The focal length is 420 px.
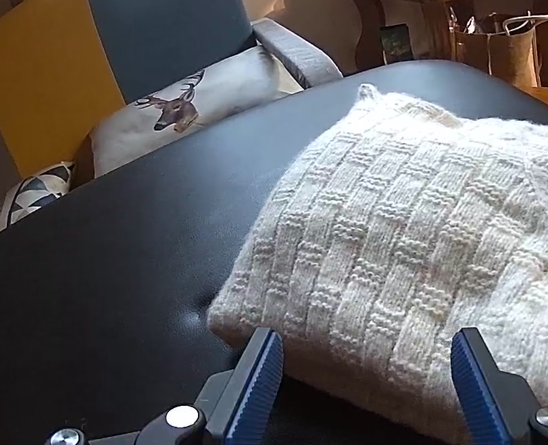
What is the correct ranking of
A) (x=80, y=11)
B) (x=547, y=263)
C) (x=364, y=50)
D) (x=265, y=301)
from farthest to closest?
(x=364, y=50) → (x=80, y=11) → (x=265, y=301) → (x=547, y=263)

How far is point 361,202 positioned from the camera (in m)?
0.22

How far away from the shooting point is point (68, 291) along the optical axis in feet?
1.32

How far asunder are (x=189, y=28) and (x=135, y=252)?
77.8 centimetres

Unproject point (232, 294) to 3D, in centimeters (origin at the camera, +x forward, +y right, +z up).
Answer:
(24.5, -2.5, -4.2)

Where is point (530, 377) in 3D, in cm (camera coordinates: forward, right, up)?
(12.1, 8.9, -5.7)

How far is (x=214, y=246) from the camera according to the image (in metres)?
0.37

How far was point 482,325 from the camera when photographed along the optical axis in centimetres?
15.5

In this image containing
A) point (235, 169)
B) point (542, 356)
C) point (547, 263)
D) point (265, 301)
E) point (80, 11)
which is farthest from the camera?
point (80, 11)

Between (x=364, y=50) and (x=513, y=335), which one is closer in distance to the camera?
(x=513, y=335)

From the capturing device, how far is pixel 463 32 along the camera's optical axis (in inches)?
37.97

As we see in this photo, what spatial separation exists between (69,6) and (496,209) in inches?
44.47

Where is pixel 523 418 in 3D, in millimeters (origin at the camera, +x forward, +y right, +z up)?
(67, 49, -41)

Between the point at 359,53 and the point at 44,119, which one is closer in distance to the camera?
the point at 44,119

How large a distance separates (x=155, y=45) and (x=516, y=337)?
106.2 cm

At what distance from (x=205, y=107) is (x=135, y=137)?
6.76 inches

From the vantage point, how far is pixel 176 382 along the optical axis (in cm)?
27.5

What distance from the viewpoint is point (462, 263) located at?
17.9 cm

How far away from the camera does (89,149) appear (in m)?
1.05

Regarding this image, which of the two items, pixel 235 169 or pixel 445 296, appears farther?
pixel 235 169

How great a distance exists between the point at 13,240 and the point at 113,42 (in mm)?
629

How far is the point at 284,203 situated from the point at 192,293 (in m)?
0.14

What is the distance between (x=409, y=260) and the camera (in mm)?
188
